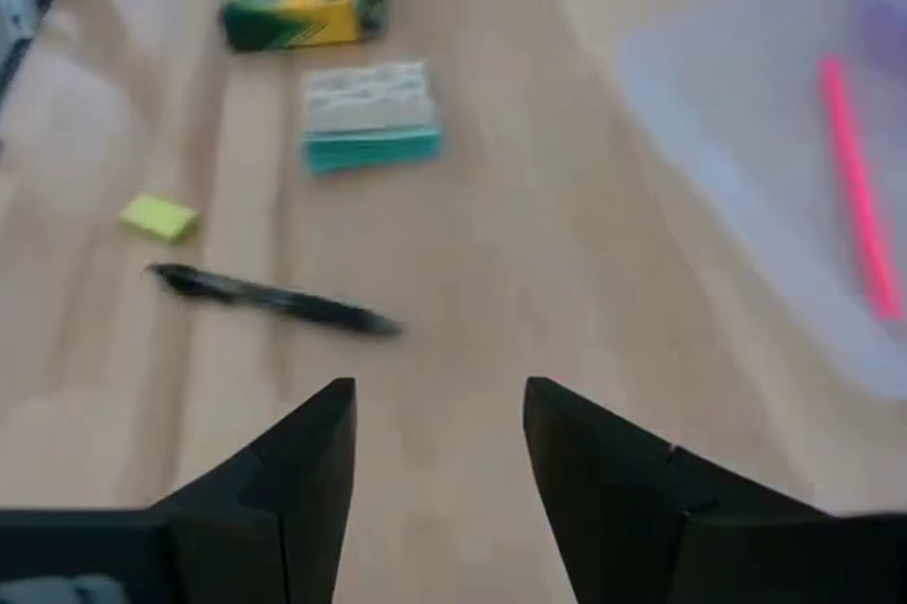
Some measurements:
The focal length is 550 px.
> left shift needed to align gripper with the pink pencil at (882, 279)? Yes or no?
No
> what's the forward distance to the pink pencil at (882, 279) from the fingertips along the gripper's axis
115 millimeters
